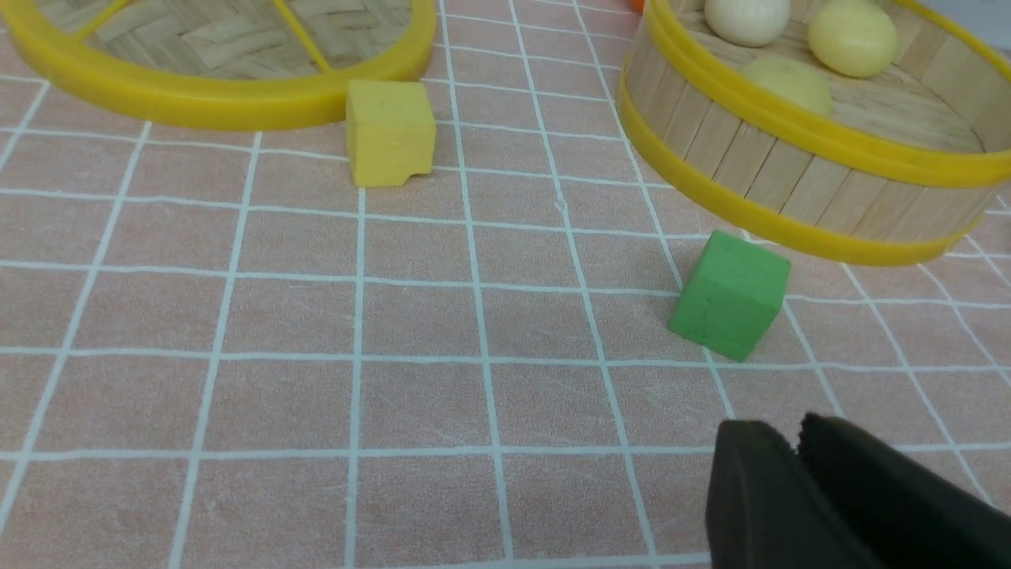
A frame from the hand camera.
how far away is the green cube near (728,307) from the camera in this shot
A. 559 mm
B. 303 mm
B. 303 mm
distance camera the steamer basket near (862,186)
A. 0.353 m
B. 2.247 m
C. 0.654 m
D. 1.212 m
A. 0.353 m
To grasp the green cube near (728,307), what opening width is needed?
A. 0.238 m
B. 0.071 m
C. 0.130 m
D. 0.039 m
D. 0.039 m
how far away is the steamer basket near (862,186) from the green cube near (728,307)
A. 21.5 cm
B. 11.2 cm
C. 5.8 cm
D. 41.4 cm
B. 11.2 cm
